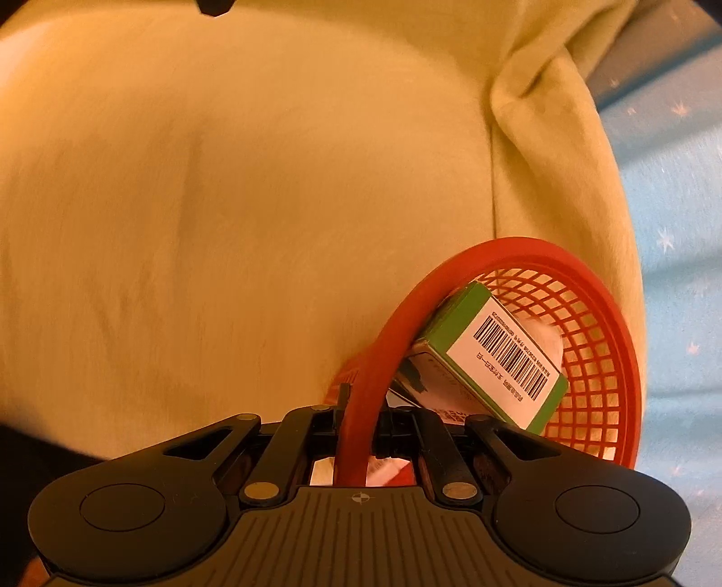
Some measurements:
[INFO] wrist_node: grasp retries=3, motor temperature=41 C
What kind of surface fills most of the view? A yellowish cloth
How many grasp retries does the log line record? The log line records 3 grasp retries.
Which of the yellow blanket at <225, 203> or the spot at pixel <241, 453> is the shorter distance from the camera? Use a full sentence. Between the yellow blanket at <225, 203> and the spot at pixel <241, 453>, the one closer to the camera is the spot at pixel <241, 453>.
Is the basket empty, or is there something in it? The basket has something in it, including a box with a barcode.
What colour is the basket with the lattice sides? Red
